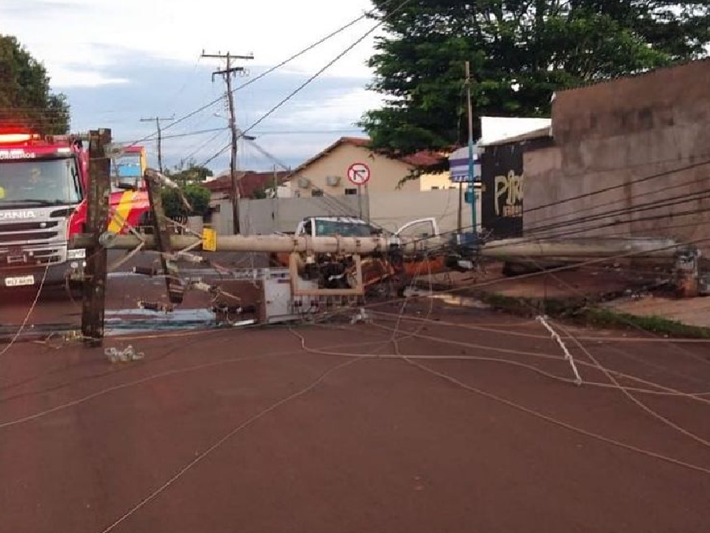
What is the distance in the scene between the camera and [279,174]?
63.6 m

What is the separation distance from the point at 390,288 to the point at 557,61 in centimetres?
1548

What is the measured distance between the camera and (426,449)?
620cm

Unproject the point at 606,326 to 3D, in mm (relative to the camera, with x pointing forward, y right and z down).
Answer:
(12161, 3719, 888)

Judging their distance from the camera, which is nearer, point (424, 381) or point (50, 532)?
point (50, 532)

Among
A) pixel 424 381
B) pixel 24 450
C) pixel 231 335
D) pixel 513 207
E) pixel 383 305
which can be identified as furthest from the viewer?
pixel 513 207

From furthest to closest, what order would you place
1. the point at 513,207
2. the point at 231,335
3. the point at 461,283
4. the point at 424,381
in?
the point at 513,207 > the point at 461,283 > the point at 231,335 > the point at 424,381

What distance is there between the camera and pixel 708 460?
574 cm

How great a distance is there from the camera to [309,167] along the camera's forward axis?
2008 inches

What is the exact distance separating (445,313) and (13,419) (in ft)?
27.3

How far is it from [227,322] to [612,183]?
26.7ft

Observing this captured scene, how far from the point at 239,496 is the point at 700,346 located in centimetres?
706

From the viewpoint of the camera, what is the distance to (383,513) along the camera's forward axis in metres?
4.96

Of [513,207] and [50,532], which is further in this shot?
[513,207]

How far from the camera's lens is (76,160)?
1654 centimetres

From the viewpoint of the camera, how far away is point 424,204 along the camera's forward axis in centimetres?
3504

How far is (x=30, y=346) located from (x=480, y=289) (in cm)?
884

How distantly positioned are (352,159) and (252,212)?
24.8 ft

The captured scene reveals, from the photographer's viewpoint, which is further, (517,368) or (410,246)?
(410,246)

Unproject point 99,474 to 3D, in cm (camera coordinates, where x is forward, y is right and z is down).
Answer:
(589, -179, 145)

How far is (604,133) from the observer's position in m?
16.6

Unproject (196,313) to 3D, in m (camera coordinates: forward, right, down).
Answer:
(15.71, -2.96, 0.87)

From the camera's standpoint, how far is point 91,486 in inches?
222
